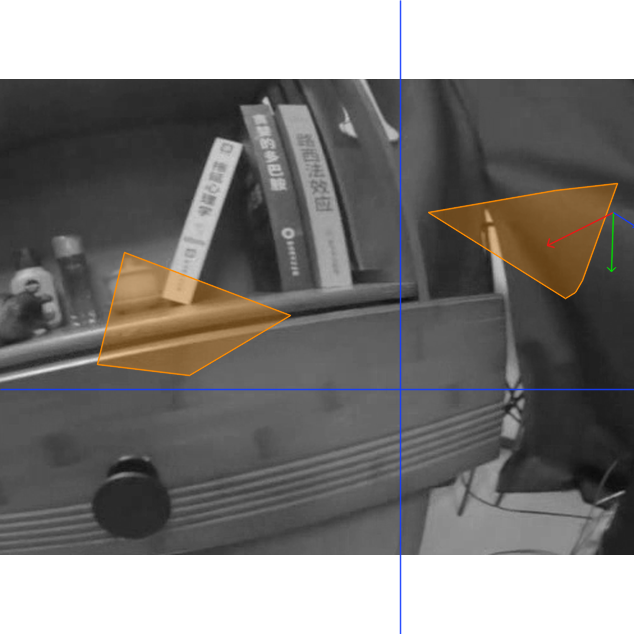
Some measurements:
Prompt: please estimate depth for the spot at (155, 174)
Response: 24.6 in.

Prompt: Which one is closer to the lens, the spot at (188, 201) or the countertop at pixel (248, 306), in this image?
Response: The countertop at pixel (248, 306).

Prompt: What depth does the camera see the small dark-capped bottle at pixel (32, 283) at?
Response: 18.8 in.

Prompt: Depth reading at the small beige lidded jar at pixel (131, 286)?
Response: 19.9 in.

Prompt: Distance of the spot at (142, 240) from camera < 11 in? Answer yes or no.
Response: No.

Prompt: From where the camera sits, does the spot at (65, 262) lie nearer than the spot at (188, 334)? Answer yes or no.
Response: No.

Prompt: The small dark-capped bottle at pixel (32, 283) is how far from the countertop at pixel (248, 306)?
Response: 14.4 in.

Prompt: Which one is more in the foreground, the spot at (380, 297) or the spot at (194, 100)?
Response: The spot at (380, 297).

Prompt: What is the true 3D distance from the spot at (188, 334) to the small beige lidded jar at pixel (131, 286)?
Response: 10.3 in.

